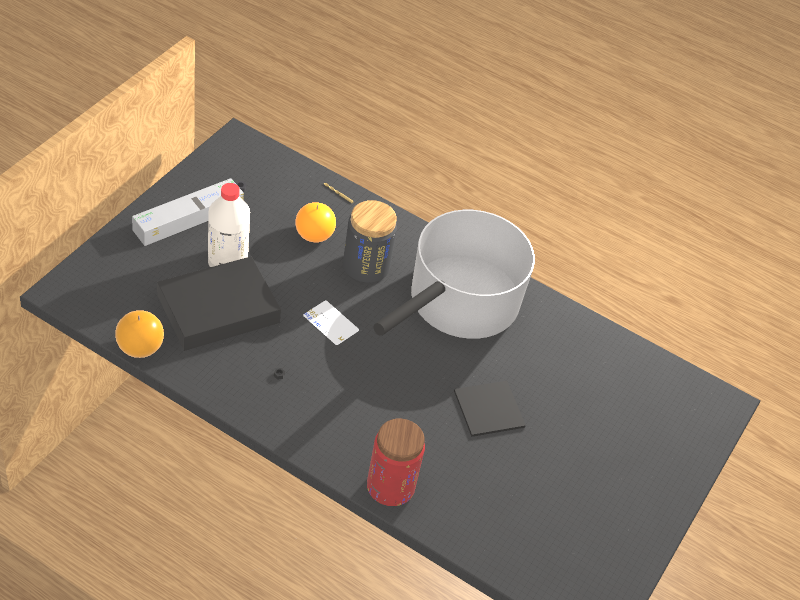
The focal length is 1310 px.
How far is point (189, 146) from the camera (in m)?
2.659
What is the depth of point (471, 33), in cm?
392.7
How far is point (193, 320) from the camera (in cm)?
214.2
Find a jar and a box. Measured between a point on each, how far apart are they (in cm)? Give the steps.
Jar: pixel (370, 241), depth ~ 220.8 cm
Box: pixel (177, 214), depth ~ 229.4 cm
Offset across the image ~ 34.5 cm
Depth offset = 229.4 - 220.8 = 8.6 cm
Total distance = sqrt(offset across the image**2 + depth offset**2) = sqrt(34.5**2 + 8.6**2) = 35.6 cm
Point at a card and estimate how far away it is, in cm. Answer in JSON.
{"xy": [331, 322], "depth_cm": 222.3}
